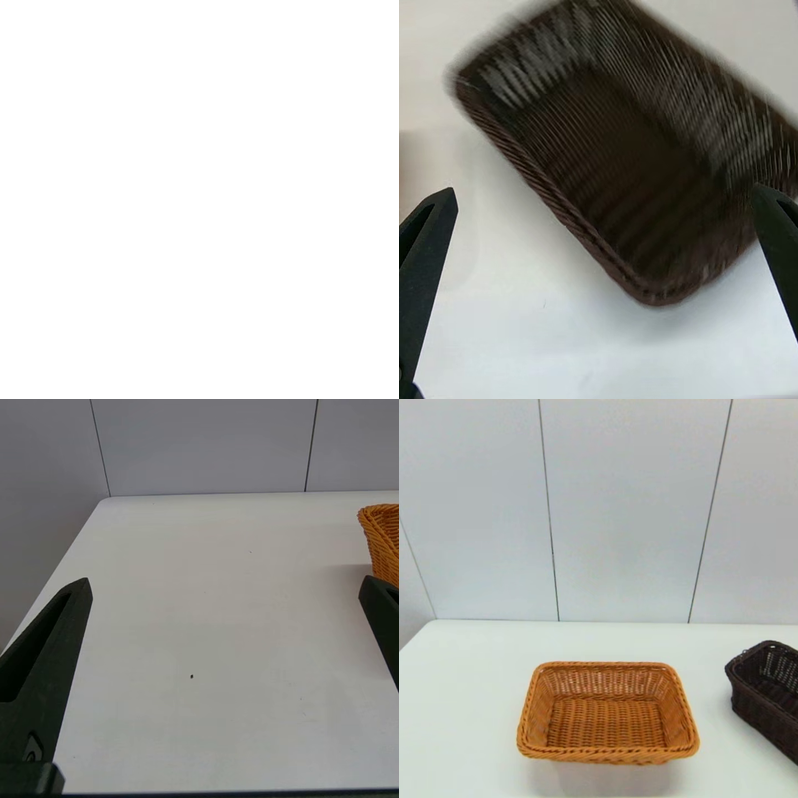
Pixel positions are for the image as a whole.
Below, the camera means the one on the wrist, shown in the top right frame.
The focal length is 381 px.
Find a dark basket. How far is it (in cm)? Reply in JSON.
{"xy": [636, 152], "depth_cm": 40.6}
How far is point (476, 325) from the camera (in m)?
0.376
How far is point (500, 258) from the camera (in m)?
0.395
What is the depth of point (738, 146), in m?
0.352
